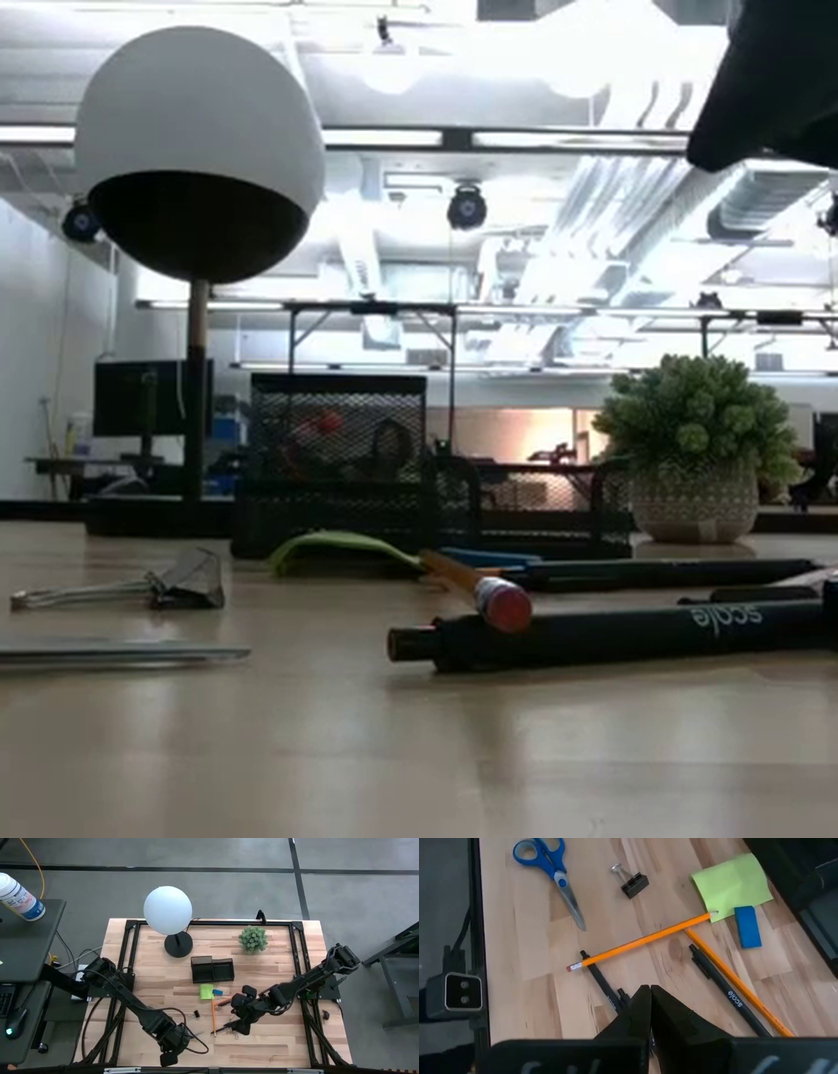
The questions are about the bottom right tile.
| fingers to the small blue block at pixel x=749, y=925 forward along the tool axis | 5.4 inches. |
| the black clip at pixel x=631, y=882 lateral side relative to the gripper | Left. |
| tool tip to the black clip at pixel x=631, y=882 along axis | 7.7 inches. |
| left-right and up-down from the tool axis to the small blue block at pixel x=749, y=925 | 4.7 inches to the right, 0.2 inches up. |
